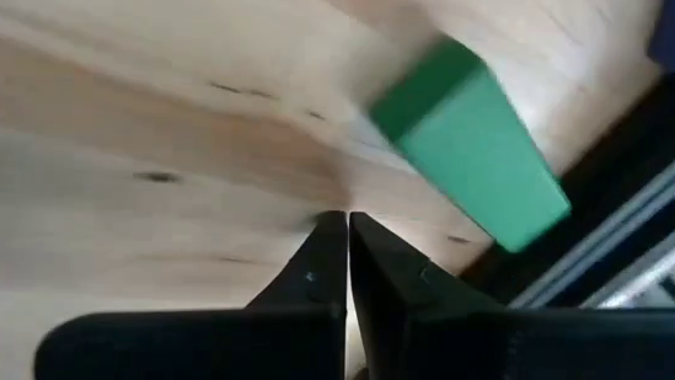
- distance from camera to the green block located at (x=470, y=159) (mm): 92
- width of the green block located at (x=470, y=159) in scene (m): 0.023
